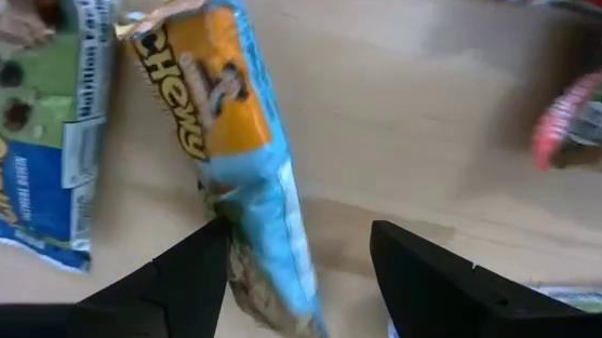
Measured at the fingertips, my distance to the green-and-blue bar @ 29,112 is 0.083 m.
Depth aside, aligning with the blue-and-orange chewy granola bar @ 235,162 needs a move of 0.020 m left and 0.028 m up.
